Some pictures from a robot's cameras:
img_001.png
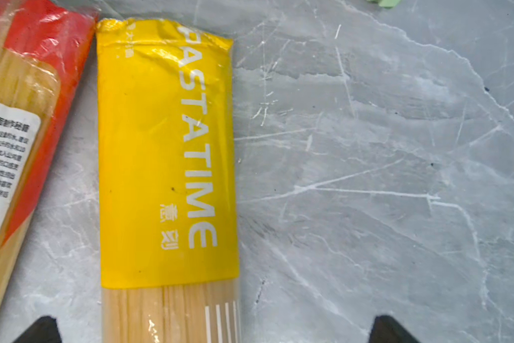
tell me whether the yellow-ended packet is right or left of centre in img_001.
left
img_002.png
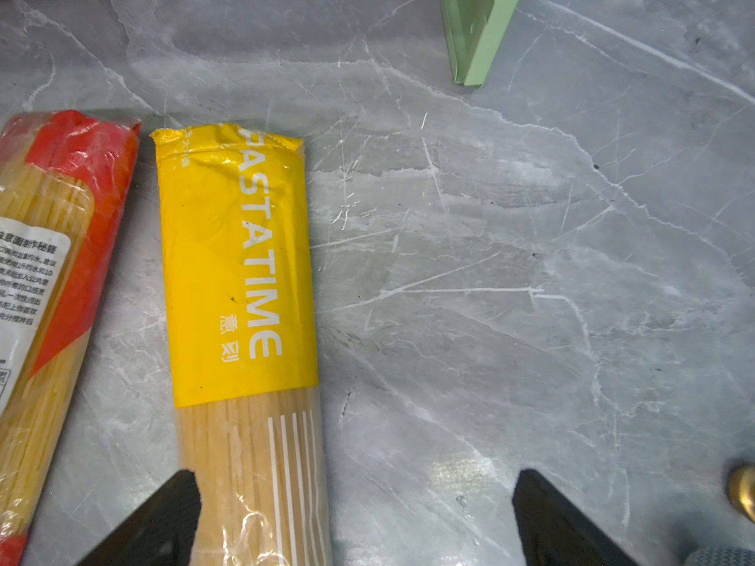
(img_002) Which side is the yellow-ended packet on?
left
